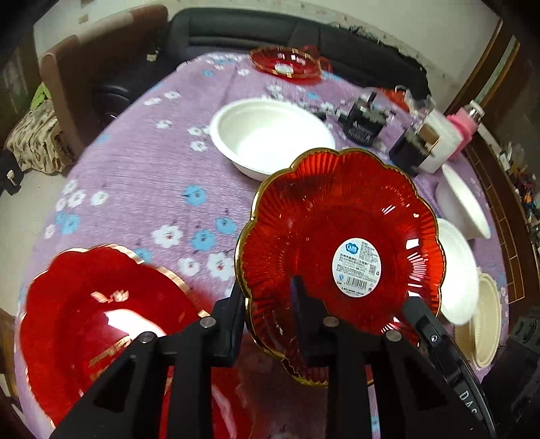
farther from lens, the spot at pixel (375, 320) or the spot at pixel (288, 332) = The spot at pixel (375, 320)
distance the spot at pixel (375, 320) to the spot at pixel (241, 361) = 0.105 m
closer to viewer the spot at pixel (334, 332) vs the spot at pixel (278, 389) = The spot at pixel (334, 332)
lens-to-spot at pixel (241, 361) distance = 0.135 m
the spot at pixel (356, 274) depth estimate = 0.139 m
